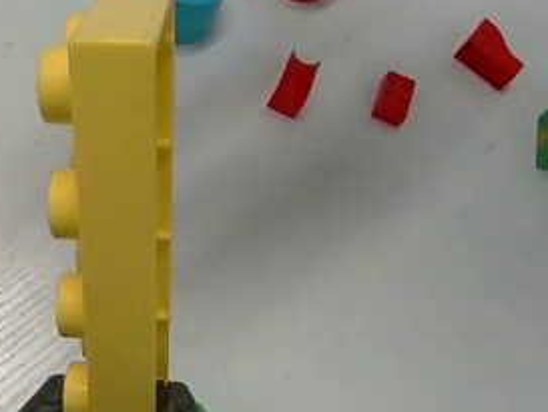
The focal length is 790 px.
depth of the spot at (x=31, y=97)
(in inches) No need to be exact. 15 in
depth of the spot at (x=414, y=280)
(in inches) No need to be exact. 16 in
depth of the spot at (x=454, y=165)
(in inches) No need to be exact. 17 in
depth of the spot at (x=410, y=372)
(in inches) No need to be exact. 15 in
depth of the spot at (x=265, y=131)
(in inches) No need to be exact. 16 in
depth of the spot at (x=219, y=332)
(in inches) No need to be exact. 14 in
